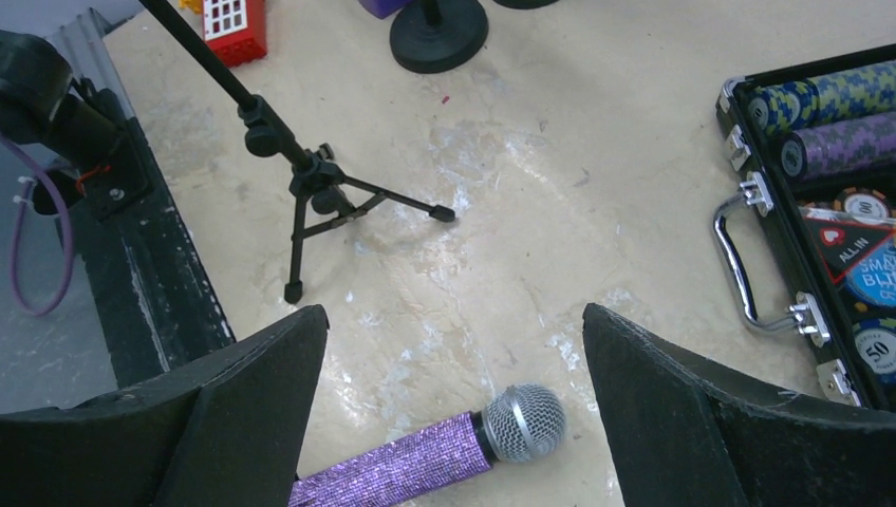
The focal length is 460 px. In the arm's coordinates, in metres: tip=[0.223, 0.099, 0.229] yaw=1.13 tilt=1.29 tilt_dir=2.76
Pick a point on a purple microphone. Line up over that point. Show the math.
Purple microphone: pixel (452, 451)
Where the gripper would land: (509, 416)
Gap right in the picture ≈ -0.039 m
Gap up in the picture ≈ -0.020 m
Picture right, in the arm's axes = (cos(yaw), sin(yaw)) = (cos(1.13), sin(1.13)) = (0.427, 0.904)
Picture up, in the arm's axes = (-sin(yaw), cos(yaw)) = (-0.904, 0.427)
Move = gap right × picture right + gap up × picture up = -0.039 × (0.427, 0.904) + (-0.020) × (-0.904, 0.427) = (0.001, -0.044) m
Goal = tip + move = (0.223, 0.099) + (0.001, -0.044) = (0.224, 0.055) m
Distance to move = √(0.001² + (-0.044)²) = 0.044 m
Lined up before the move (within 0.02 m)? 0.044 ≥ 0.02, so no
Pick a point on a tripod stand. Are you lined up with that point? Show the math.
Tripod stand: pixel (318, 176)
Where the gripper would land: (509, 416)
Gap right in the picture ≈ -0.129 m
Gap up in the picture ≈ 0.170 m
Picture right, in the arm's axes = (cos(yaw), sin(yaw)) = (cos(1.13), sin(1.13)) = (0.427, 0.904)
Picture up, in the arm's axes = (-sin(yaw), cos(yaw)) = (-0.904, 0.427)
Move = gap right × picture right + gap up × picture up = -0.129 × (0.427, 0.904) + 0.170 × (-0.904, 0.427) = (-0.209, -0.044) m
Goal = tip + move = (0.223, 0.099) + (-0.209, -0.044) = (0.014, 0.055) m
Distance to move = √((-0.209)² + (-0.044)²) = 0.214 m
Lined up (within 0.02 m)? 0.214 ≥ 0.02, so no
